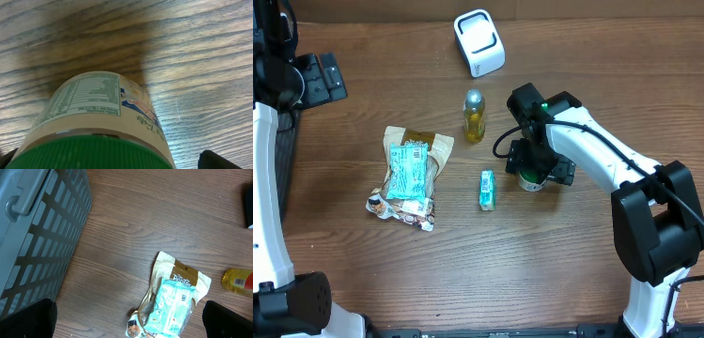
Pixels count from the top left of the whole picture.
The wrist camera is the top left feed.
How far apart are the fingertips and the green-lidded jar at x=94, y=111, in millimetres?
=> 38 mm
